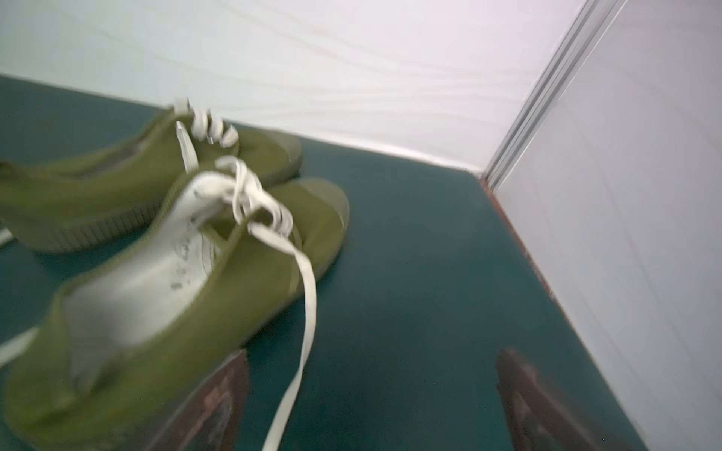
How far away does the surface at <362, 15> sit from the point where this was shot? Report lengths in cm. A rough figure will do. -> 40 centimetres
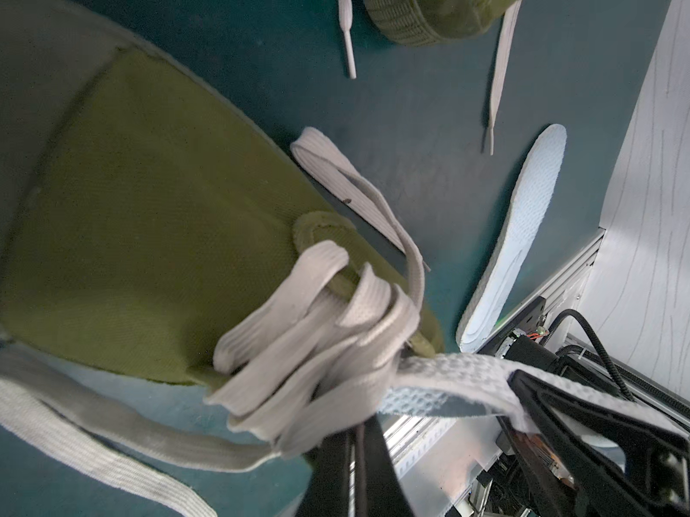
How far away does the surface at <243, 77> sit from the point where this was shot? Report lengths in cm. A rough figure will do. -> 12 centimetres
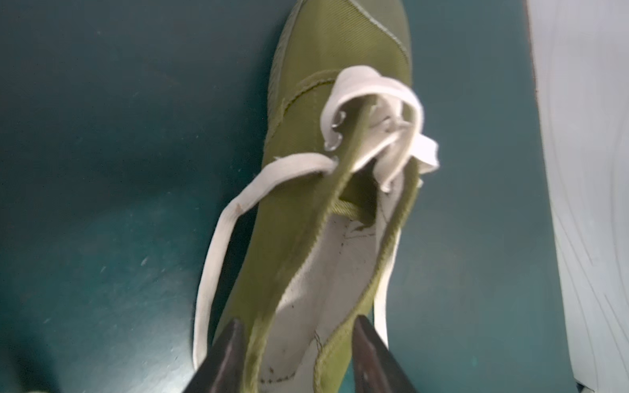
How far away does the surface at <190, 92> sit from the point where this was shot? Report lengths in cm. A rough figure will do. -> 14 centimetres
